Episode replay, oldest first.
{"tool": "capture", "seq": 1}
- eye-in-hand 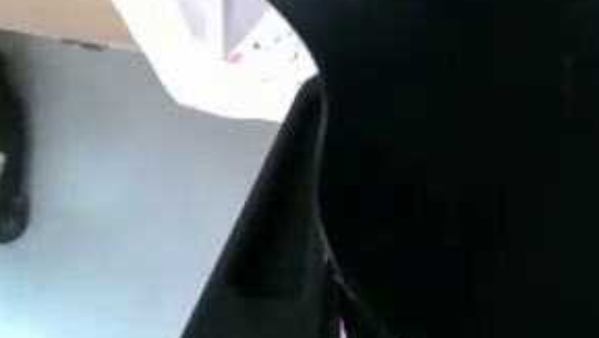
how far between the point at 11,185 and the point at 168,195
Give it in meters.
0.62 m
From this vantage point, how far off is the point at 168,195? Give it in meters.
1.83 m
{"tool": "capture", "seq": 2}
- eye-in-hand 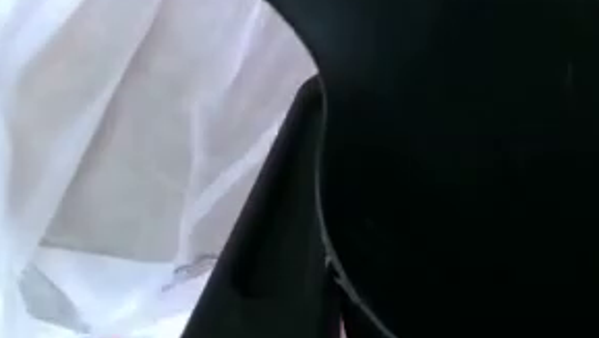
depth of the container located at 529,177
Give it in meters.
0.06 m
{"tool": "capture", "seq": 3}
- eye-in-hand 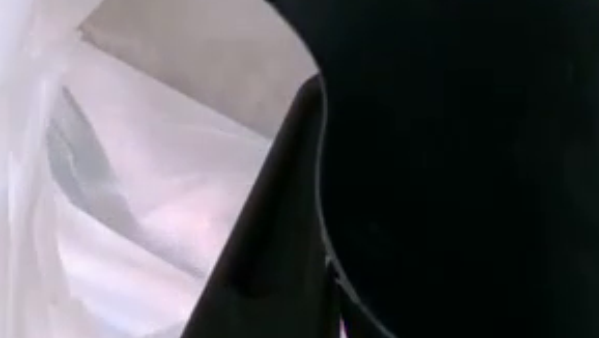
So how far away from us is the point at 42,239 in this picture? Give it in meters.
0.20 m
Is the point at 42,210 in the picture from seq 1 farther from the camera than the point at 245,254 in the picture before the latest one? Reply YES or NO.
YES
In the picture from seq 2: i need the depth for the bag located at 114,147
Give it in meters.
0.41 m
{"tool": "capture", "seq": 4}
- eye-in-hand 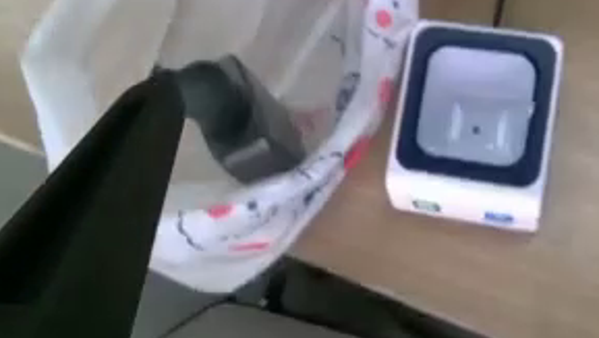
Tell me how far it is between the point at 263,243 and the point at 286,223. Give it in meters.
0.02 m
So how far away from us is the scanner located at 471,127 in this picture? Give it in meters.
0.39 m
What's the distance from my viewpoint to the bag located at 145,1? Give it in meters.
0.50 m
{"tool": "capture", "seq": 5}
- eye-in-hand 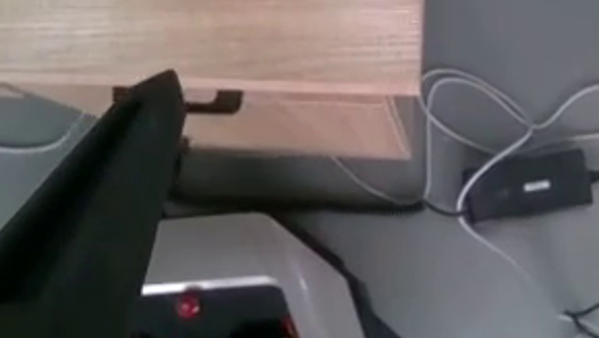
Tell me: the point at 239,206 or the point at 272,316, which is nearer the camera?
the point at 272,316
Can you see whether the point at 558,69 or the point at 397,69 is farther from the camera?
the point at 558,69
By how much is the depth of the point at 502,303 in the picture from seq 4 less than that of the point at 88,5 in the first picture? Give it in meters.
0.33 m
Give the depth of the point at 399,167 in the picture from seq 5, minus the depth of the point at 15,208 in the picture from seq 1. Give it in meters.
-1.04 m
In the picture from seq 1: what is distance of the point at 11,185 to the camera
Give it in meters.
2.17 m
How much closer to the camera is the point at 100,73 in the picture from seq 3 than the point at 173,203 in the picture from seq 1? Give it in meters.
1.60 m
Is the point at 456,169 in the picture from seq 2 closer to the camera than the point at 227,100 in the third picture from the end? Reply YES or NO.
YES
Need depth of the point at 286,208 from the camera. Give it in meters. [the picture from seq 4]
0.42 m
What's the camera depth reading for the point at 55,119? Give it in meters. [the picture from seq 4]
0.42 m
